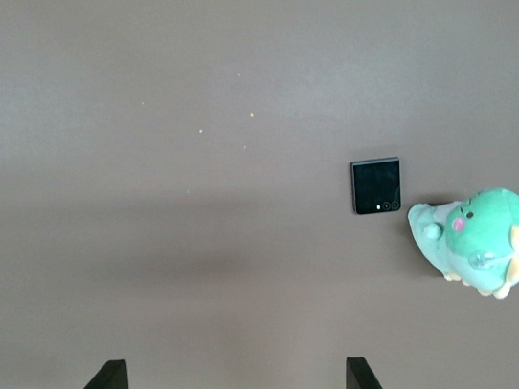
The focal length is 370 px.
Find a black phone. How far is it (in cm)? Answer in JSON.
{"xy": [375, 177], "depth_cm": 56.2}
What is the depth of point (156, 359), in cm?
67.1
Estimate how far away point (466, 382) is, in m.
0.651
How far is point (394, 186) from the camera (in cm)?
56.3
